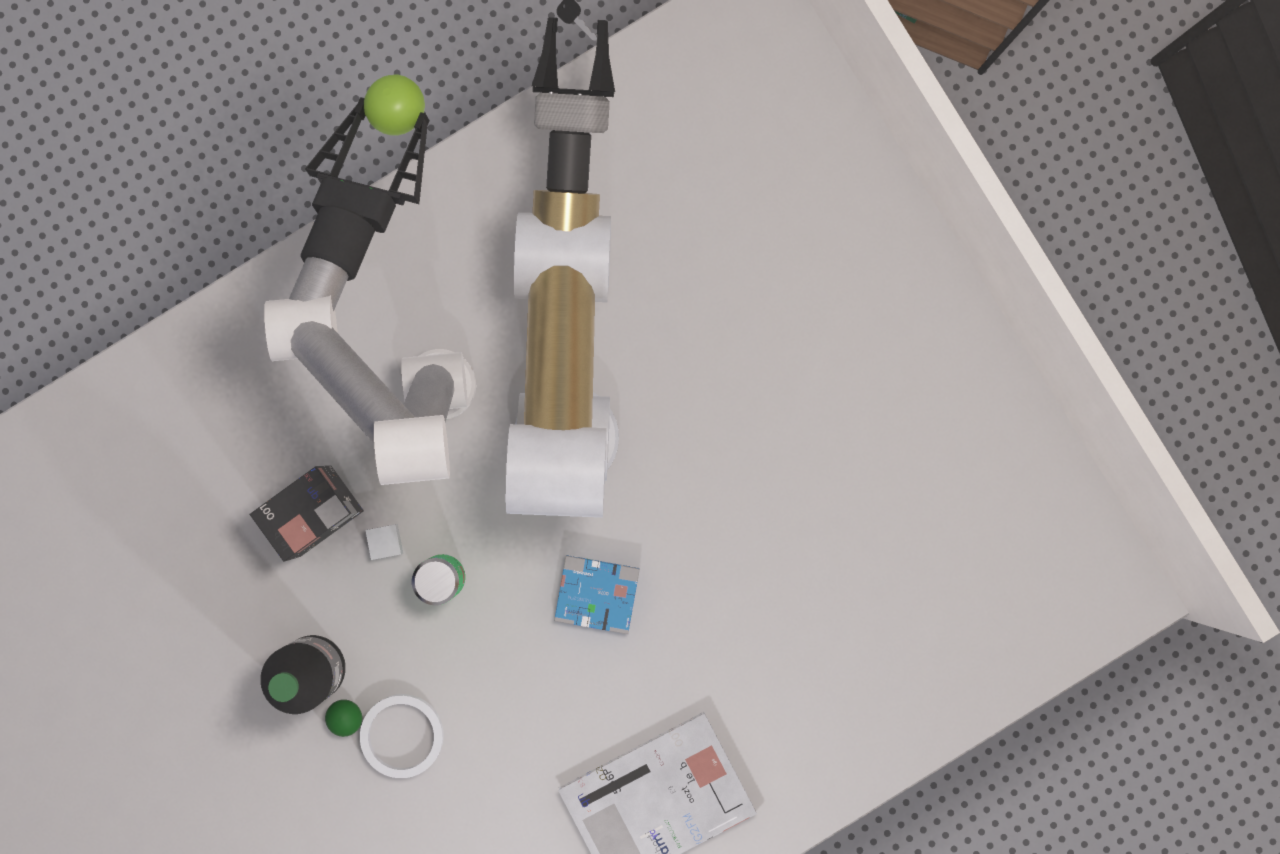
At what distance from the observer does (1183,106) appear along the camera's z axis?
165.88 inches

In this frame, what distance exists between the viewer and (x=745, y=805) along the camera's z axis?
3.530 metres

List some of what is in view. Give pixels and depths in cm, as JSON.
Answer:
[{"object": "block", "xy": [384, 541], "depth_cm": 352.7}, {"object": "can", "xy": [438, 579], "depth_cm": 342.7}]

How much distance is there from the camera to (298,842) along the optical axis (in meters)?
3.559

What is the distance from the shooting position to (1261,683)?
4.219 meters

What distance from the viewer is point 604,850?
353.0cm

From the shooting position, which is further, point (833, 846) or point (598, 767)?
point (833, 846)

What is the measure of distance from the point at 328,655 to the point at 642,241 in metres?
0.600

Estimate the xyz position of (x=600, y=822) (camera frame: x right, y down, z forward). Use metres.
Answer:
(-0.045, 0.454, 3.530)

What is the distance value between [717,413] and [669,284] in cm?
15.9

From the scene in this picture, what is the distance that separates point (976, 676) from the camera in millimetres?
3560

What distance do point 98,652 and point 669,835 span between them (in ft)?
2.274

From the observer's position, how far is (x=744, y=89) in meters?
3.566

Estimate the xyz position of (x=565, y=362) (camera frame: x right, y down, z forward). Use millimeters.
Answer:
(-78, -67, 3210)

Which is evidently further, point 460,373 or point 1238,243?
point 1238,243

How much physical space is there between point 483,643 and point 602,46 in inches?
28.82

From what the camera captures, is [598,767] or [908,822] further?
[908,822]

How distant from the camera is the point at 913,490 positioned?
11.687 feet
